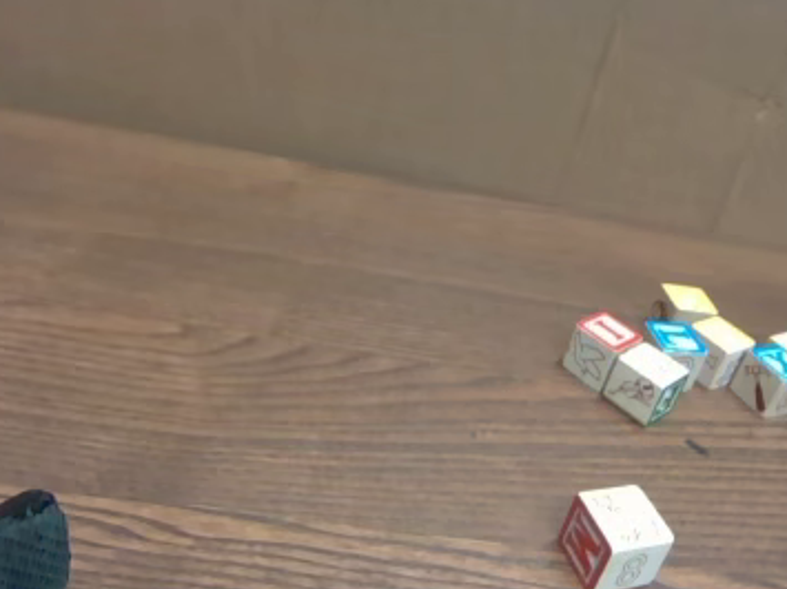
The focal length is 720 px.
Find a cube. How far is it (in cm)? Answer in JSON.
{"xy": [772, 379], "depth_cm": 41.5}
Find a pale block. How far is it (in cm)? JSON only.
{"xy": [728, 342], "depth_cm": 42.9}
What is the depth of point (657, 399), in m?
0.382
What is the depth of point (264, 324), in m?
0.398
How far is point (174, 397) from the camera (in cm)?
33.5
